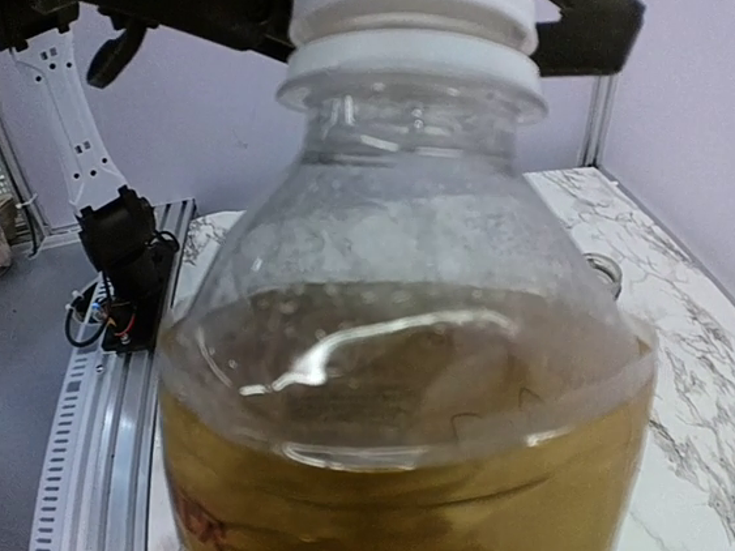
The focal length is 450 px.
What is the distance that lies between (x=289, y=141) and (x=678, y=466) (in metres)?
0.671

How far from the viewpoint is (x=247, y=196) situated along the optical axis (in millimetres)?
727

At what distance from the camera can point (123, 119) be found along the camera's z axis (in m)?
0.590

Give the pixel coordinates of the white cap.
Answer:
(413, 1)

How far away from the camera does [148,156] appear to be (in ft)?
2.096

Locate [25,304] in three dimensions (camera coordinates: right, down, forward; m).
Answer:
(-0.497, 0.046, 0.524)

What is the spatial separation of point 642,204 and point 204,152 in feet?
2.392

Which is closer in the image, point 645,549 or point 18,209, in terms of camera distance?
point 645,549

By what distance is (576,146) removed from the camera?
0.767 metres

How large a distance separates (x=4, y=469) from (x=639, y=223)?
0.887 meters

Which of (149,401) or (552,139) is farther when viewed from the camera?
(552,139)

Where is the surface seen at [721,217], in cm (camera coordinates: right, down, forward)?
(50.2, -7.9, 49.8)

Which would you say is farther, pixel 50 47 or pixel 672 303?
pixel 672 303

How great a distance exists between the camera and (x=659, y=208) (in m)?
0.627

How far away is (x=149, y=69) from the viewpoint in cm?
55.5

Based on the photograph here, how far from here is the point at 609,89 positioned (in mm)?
676

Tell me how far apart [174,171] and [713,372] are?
0.799 m

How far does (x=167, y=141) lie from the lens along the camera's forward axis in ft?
2.077
